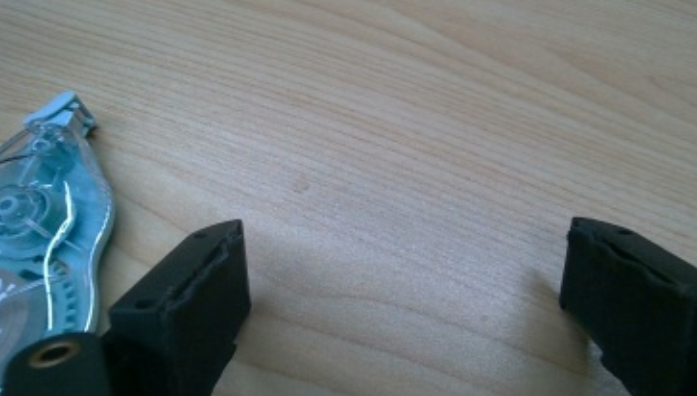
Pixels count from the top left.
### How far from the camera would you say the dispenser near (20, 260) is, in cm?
approx. 10.0 centimetres

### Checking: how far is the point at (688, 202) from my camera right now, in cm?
approx. 11.4 centimetres

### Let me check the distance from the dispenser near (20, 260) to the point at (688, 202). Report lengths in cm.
approx. 17.5 centimetres

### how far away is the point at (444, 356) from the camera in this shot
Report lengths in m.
approx. 0.096 metres

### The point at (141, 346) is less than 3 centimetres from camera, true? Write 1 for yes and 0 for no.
0

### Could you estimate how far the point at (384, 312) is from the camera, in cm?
approx. 10.2 centimetres

